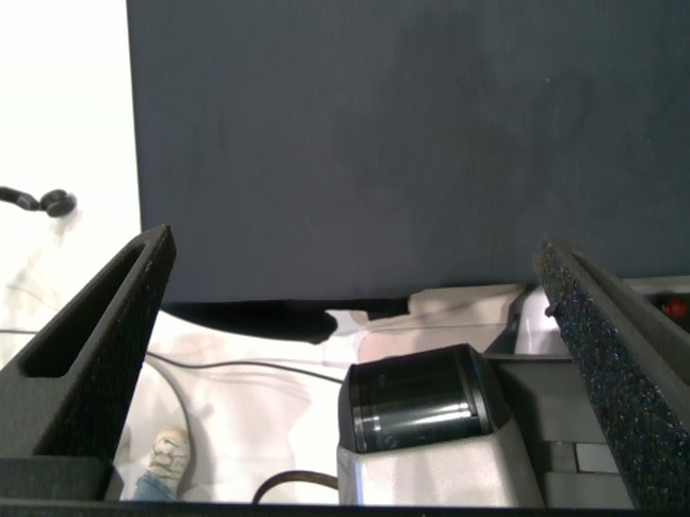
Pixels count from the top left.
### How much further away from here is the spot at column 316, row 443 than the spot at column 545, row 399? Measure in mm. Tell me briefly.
The gap is 820 mm.

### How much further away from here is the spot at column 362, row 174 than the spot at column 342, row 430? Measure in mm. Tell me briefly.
The gap is 122 mm.

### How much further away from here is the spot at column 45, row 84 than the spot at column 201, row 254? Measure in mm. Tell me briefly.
The gap is 980 mm.

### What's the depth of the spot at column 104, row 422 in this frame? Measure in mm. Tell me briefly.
That's 82 mm.

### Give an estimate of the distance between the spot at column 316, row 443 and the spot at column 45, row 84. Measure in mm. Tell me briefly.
Estimated: 1349 mm.

